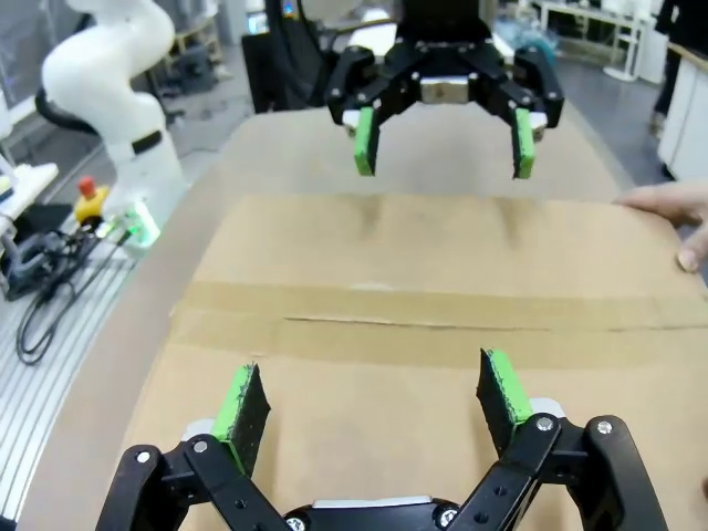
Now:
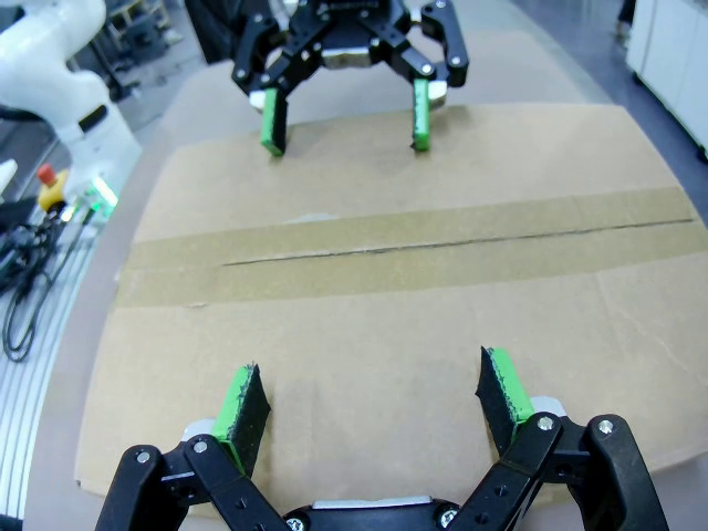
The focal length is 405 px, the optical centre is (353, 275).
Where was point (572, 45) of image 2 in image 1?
[607, 133]
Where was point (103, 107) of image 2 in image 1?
[158, 133]
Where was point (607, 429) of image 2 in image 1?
on the gripper
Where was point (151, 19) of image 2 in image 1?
[204, 51]
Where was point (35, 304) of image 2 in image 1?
[57, 312]
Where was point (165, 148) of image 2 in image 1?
[216, 187]
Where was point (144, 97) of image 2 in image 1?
[186, 128]
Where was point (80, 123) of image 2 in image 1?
[133, 144]
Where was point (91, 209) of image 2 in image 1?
[127, 231]
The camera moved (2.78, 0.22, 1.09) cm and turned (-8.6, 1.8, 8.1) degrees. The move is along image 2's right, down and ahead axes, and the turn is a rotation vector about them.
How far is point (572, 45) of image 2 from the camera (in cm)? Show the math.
Same point in image 1: (607, 133)
Lens distortion: too large to triangulate
Estimated depth ≈ 233.5 cm
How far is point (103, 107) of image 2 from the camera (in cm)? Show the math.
Same point in image 1: (158, 133)
Lens distortion: too large to triangulate
Estimated depth ≈ 49.7 cm
